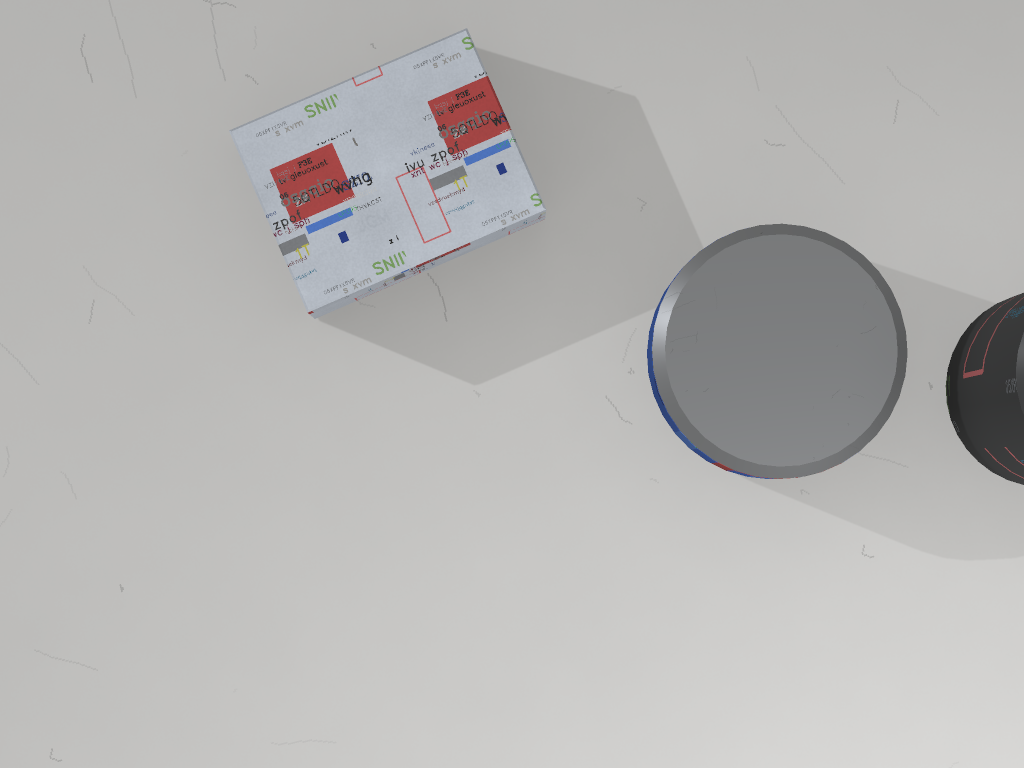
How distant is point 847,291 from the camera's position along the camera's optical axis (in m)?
0.718

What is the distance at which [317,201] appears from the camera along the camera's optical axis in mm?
725

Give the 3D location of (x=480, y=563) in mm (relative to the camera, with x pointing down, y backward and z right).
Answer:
(62, -749, -11)

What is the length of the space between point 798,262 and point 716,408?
0.182ft

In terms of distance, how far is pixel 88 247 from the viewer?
753 millimetres

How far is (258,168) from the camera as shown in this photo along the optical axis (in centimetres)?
72.5

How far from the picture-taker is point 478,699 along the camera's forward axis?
74.7cm

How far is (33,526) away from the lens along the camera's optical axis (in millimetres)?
749

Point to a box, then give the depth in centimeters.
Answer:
[389, 174], 72.5 centimeters

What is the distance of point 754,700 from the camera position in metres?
0.747

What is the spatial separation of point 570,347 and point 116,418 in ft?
0.522

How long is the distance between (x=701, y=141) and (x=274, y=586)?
21.4cm

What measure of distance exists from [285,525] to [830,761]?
0.671 feet

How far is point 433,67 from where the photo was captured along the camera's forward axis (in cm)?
72.7

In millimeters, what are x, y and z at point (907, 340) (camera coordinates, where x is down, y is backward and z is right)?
(-15, -752, 137)
